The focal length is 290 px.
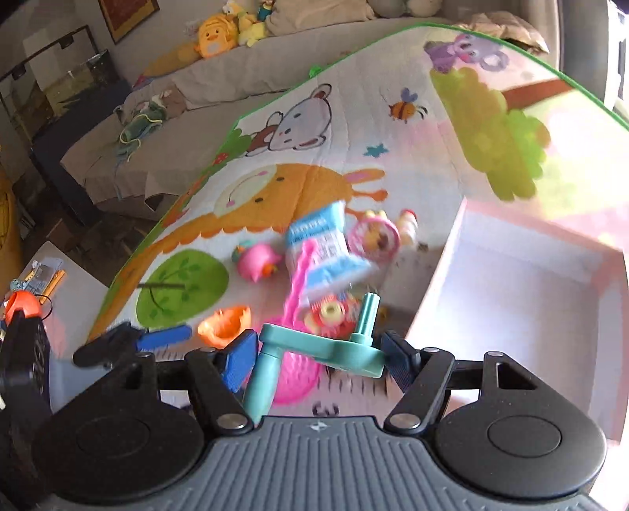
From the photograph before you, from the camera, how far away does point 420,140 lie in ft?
1.472

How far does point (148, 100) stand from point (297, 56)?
3.597 feet

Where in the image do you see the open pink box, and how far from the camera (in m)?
(523,283), 0.259 m

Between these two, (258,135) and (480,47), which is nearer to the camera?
(480,47)

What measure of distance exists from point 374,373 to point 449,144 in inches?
16.72

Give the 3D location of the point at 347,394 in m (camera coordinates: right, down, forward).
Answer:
(0.025, 0.116, 0.240)

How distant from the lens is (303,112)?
0.662 metres

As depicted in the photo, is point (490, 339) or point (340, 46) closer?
point (490, 339)

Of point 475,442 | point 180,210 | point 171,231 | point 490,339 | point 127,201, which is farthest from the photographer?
point 127,201

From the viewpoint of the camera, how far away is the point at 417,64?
44.0cm

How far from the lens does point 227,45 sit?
115.3cm

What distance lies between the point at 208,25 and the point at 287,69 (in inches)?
25.37

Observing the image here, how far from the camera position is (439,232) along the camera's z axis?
0.332 meters

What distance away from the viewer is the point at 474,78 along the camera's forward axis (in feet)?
1.201

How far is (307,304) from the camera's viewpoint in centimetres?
28.9

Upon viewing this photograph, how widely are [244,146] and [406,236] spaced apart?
0.591 meters

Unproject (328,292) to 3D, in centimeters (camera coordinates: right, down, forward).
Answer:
(1.0, 2.9, 29.2)

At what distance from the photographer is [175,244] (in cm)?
44.8
